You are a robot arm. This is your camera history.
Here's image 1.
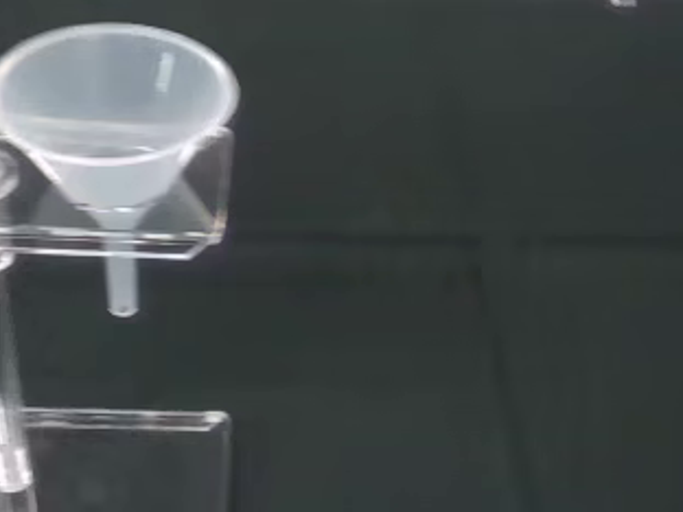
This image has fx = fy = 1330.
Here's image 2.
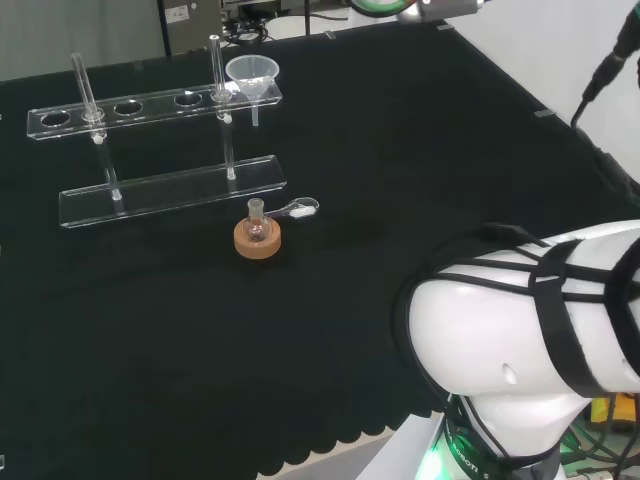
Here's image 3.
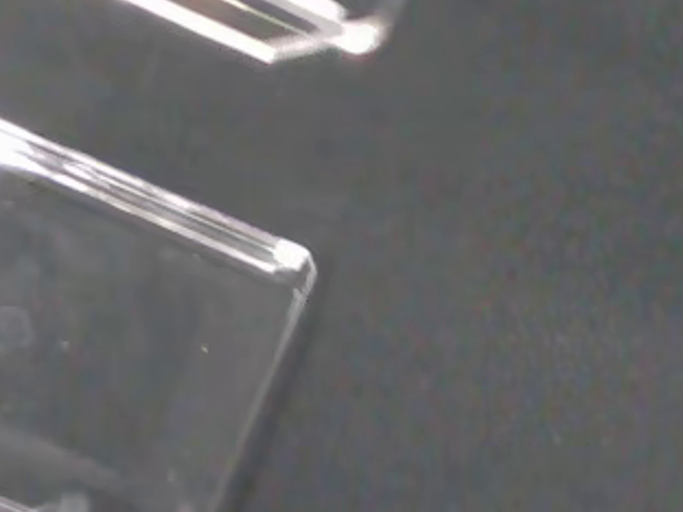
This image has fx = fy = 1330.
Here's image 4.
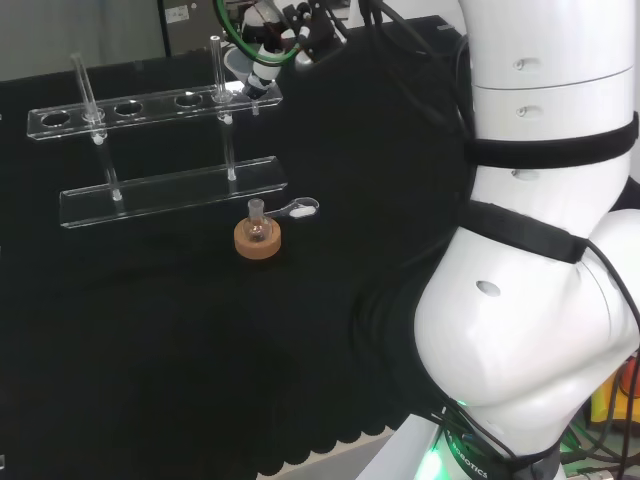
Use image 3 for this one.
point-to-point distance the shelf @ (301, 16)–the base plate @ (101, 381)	18.6 centimeters
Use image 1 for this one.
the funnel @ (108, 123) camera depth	51.9 centimeters
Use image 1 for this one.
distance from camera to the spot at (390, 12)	101.1 centimeters
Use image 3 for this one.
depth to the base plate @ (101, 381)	31.9 centimeters
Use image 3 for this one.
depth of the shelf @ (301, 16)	15.1 centimeters
